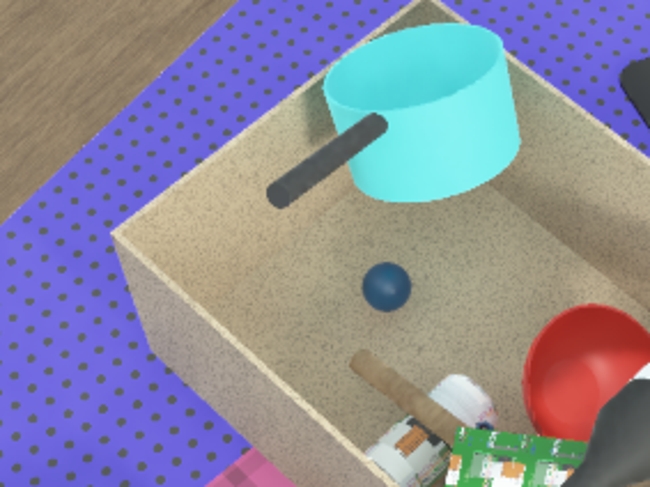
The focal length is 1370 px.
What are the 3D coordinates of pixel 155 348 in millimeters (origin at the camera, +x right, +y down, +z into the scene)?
(-170, 106, 1400)

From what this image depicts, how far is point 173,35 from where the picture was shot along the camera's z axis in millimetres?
2797

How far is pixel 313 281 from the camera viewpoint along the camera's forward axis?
1.454 m

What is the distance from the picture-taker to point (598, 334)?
1.281 meters

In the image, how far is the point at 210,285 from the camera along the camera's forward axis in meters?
1.415

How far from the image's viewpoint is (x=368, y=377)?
1.322m

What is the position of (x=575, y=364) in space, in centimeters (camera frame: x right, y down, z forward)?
(23.8, 11.4, 128.6)

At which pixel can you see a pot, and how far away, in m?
(416, 136), 1.217 m

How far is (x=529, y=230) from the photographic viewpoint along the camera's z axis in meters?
1.475

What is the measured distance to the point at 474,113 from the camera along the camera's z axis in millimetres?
1219

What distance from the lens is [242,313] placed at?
143.7cm
